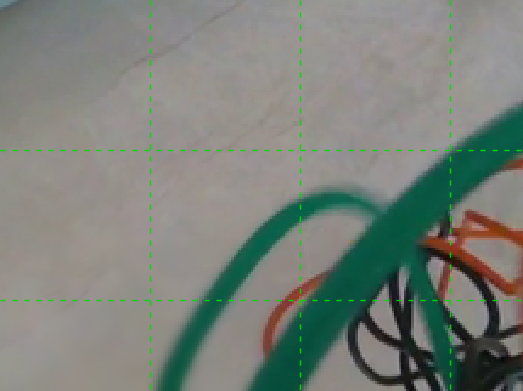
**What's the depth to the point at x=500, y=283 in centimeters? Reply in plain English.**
It's about 21.3cm away.

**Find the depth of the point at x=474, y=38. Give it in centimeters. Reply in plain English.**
The point at x=474, y=38 sits about 22.6cm away.

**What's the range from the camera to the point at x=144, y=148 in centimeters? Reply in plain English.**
Approximately 20.3cm.

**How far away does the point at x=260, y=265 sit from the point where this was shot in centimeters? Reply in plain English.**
20.6cm or so.

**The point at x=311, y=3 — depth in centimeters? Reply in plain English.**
Around 21.7cm.

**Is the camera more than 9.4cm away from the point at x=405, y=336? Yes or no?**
yes

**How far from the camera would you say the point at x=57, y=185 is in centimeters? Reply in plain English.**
Somewhere near 19.8cm.

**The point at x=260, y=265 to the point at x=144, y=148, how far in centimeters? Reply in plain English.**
roughly 4.3cm

